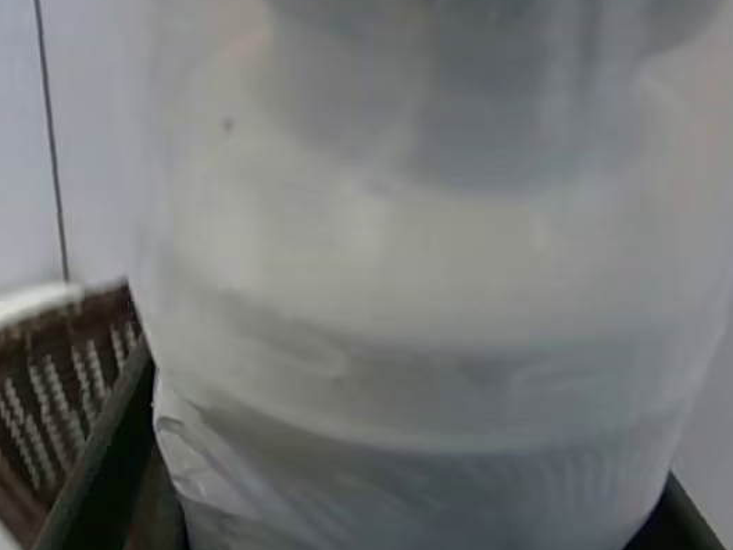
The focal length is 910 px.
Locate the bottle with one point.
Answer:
(442,272)

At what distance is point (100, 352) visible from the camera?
47.3 cm

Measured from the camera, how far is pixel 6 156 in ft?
2.142

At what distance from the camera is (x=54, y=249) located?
70.9 centimetres

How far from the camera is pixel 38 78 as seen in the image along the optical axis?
65.0 centimetres

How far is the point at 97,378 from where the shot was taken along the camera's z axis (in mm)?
470

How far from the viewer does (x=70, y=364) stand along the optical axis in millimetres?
460

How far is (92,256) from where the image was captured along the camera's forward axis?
0.683 metres

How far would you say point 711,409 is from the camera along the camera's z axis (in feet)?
1.083
